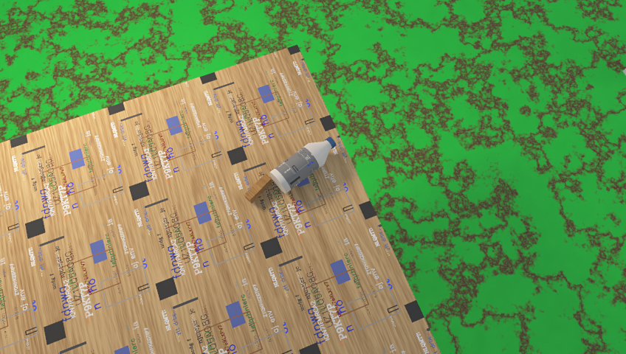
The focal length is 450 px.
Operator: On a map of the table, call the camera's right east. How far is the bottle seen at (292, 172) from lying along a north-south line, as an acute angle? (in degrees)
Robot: 51
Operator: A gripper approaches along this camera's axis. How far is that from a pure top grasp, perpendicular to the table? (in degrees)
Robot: 21
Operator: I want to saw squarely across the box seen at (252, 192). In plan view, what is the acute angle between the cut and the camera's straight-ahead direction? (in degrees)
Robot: 48
